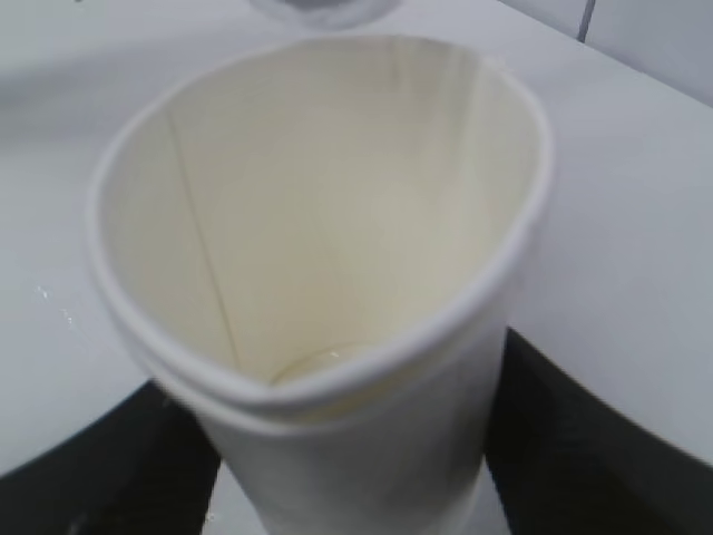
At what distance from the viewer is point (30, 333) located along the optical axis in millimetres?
234

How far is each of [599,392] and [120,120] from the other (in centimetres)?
32.3

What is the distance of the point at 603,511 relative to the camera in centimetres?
6.7

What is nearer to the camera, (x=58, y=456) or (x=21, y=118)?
(x=58, y=456)

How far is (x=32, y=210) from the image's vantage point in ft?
0.973

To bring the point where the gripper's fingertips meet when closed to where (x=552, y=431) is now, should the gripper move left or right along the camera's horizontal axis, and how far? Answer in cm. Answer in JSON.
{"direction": "right", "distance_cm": 3.0}

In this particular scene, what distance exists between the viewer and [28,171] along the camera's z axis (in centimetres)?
32.3

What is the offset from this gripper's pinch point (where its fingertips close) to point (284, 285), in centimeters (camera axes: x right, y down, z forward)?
(-1.7, -1.6, 0.9)

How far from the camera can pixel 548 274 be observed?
252mm

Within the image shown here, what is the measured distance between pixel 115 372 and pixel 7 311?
0.067 m

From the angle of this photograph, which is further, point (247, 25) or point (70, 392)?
point (247, 25)

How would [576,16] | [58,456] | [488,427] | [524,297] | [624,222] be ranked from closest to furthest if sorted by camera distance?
[58,456]
[488,427]
[524,297]
[624,222]
[576,16]

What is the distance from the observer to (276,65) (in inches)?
3.95

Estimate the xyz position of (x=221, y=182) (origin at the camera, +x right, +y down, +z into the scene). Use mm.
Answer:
(-26, -12, 103)

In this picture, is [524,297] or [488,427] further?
[524,297]

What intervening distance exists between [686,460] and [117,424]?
3.08 inches

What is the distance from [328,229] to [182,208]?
38 mm

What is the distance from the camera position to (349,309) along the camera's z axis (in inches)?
5.67

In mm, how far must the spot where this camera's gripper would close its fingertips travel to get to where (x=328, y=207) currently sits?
35

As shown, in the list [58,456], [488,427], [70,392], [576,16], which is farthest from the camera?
[576,16]

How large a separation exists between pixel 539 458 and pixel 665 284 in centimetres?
19.3

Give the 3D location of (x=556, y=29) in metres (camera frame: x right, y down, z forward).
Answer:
(0.162, -0.179, 0.453)

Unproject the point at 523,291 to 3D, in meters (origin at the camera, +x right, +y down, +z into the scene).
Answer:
(0.073, 0.020, 0.245)

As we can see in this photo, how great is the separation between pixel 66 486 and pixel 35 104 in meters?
0.392

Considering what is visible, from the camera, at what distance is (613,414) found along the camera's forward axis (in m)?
0.084

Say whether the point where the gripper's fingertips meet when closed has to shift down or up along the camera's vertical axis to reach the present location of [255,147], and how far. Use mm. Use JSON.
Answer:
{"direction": "up", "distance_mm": 45}

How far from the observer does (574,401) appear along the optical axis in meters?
0.087
